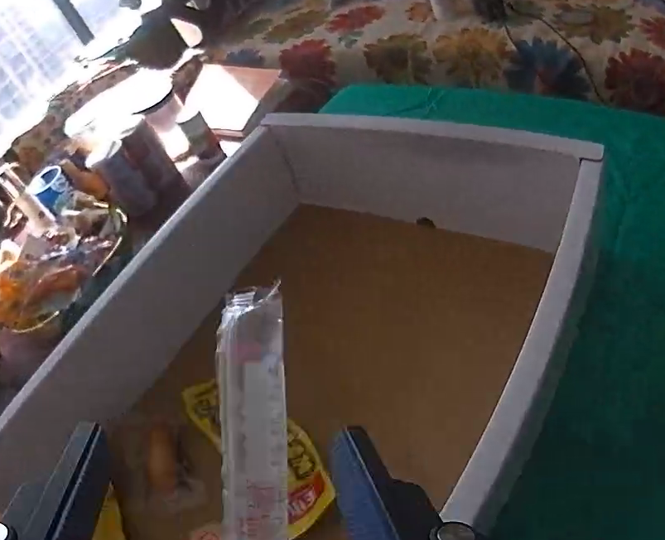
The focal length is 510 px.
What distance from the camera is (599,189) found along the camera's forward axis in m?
0.288

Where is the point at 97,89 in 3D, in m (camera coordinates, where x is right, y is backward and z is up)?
(-0.573, -1.139, 0.473)

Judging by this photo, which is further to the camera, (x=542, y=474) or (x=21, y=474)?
(x=21, y=474)

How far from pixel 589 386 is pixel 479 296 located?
0.363ft

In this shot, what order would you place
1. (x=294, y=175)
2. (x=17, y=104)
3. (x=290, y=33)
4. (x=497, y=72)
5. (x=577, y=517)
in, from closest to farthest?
(x=577, y=517)
(x=294, y=175)
(x=497, y=72)
(x=290, y=33)
(x=17, y=104)

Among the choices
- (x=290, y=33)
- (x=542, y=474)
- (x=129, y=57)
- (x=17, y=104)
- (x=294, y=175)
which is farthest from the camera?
(x=17, y=104)

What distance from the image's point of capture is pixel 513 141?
0.333 meters

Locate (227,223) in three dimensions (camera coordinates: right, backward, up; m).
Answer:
(-0.095, -0.457, 0.043)

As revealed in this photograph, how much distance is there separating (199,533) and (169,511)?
0.035 m

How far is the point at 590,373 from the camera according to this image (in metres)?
0.308

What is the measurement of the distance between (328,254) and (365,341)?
0.345ft

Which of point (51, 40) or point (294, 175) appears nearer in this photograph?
point (294, 175)

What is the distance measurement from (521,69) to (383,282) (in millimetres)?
564

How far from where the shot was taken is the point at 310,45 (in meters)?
1.022

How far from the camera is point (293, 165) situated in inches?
18.95

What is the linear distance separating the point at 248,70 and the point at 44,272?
52.6 centimetres

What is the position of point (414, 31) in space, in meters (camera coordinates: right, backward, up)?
(0.179, -0.912, 0.458)

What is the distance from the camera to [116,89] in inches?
34.17

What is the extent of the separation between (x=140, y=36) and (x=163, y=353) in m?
1.187

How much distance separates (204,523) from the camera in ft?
1.030

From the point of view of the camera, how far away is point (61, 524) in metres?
0.070

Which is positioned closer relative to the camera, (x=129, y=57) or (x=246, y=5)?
(x=129, y=57)

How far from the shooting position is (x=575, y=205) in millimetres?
279
